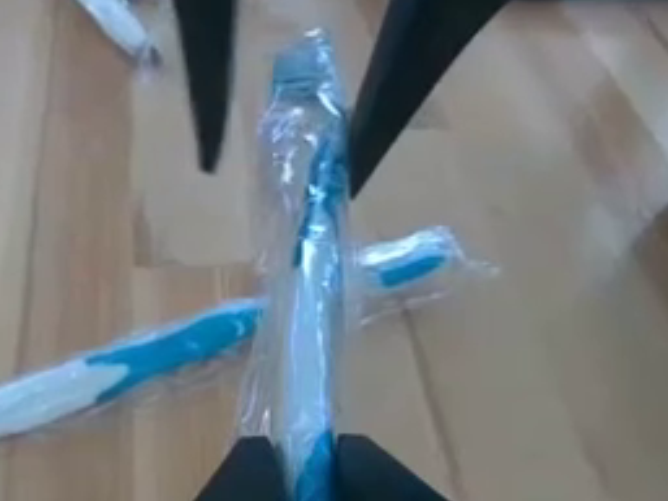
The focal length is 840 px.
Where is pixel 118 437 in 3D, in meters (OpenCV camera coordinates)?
(-0.061, 0.052, 0.227)

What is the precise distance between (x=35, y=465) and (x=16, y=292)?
6.7 cm

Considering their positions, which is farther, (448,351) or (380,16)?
(380,16)

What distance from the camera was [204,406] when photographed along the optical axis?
24.0cm

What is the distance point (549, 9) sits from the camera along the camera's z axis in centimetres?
46.1

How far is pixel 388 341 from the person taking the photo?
27.1cm

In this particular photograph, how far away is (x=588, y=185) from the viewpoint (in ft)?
1.15

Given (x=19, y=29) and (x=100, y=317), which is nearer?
(x=100, y=317)

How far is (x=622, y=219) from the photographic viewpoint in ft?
1.10

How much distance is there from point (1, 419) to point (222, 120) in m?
0.10

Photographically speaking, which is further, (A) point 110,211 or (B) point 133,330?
(A) point 110,211

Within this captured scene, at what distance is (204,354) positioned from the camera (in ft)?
0.82

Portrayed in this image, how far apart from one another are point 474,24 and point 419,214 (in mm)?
150

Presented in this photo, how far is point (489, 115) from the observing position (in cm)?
37.8

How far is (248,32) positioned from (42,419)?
0.23 metres

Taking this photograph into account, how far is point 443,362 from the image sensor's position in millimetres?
268

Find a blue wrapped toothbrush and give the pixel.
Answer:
(308, 320)

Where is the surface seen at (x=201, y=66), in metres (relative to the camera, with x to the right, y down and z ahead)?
(-0.028, -0.039, 0.180)
